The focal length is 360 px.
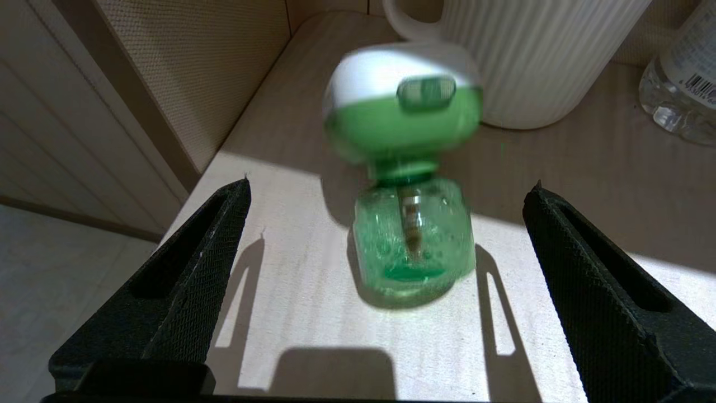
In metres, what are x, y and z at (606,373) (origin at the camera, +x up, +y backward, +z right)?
(-0.037, -0.080, 0.055)

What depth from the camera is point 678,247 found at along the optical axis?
0.576 feet

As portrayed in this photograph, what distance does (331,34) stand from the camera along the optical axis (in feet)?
0.826

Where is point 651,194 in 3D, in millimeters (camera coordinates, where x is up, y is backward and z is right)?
(6, -191, 156)

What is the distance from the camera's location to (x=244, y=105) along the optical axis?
0.706 feet

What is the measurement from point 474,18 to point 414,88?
0.273 ft

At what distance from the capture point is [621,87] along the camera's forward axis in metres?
0.230

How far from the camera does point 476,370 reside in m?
0.144

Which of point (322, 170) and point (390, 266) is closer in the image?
point (390, 266)

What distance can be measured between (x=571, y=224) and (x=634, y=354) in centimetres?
3.8

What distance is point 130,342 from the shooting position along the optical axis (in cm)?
6.5

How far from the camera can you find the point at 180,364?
62 mm

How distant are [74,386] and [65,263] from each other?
1.193 m

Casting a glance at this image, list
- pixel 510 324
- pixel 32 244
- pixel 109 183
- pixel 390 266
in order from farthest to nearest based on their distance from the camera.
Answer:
pixel 32 244
pixel 109 183
pixel 510 324
pixel 390 266

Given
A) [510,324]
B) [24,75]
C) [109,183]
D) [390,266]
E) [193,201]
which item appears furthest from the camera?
[109,183]

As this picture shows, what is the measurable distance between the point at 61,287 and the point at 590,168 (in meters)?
1.209

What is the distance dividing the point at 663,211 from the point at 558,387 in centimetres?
11.3

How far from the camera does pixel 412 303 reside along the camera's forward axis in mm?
159

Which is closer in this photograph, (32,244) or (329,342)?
(329,342)

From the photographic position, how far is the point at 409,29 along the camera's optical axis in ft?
0.649

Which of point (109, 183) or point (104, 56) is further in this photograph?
point (109, 183)

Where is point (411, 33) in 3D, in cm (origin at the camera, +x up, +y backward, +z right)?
(9.5, -19.8, 2.9)

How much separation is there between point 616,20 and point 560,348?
14.0 centimetres
